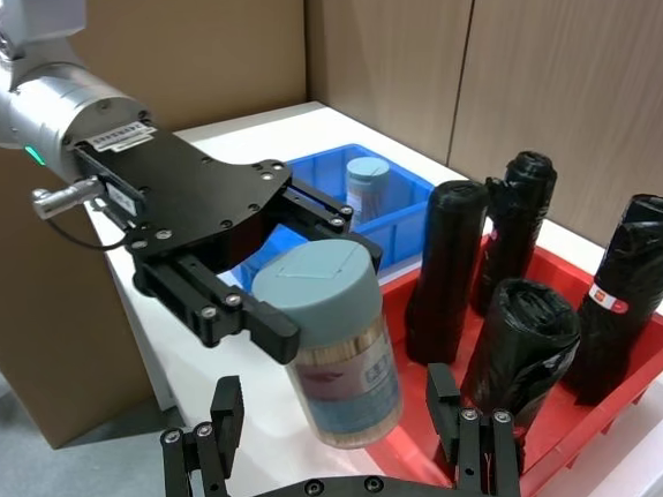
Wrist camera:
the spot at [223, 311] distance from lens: 166 mm
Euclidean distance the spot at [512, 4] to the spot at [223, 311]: 551 mm
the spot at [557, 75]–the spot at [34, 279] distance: 870 mm
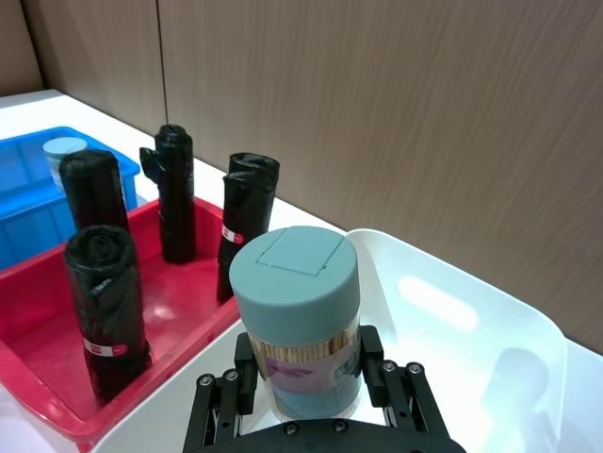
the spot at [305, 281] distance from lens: 120 mm
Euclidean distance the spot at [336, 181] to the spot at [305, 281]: 420 mm
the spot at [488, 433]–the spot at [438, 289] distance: 128 mm
